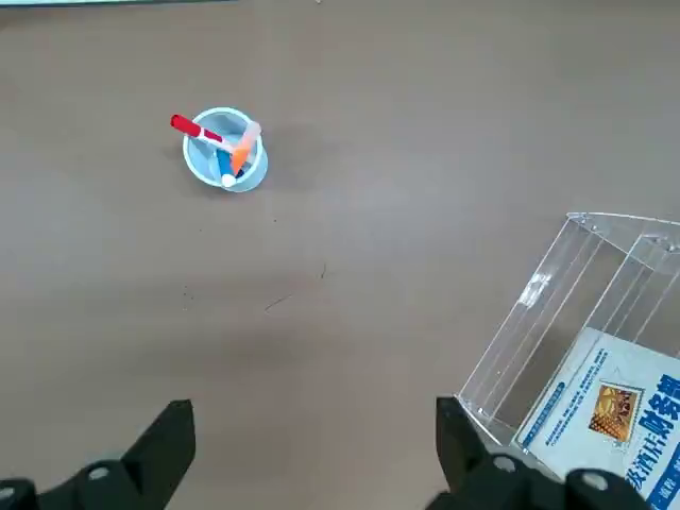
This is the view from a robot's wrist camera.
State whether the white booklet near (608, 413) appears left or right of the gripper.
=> In this image, the white booklet near (608, 413) sits on the gripper's right.
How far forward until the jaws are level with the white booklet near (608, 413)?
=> To be level with the white booklet near (608, 413), the gripper must still advance 10.5 in.
